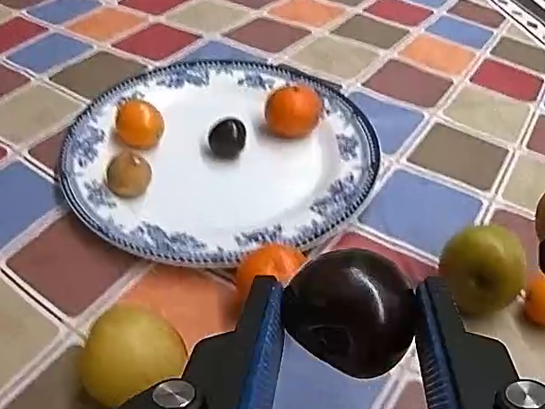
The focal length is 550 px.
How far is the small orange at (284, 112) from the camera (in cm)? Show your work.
True size ~ 4.0 cm
Opposite edges: (264, 112), (321, 112)
Size in pixels = 321 - 264 = 57 px
Distance = focal length * true size / size in pixels = 550 * 4.0 / 57 = 38.6 cm
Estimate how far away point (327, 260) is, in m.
0.116
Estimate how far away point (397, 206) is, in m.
0.357
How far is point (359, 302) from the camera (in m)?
0.109
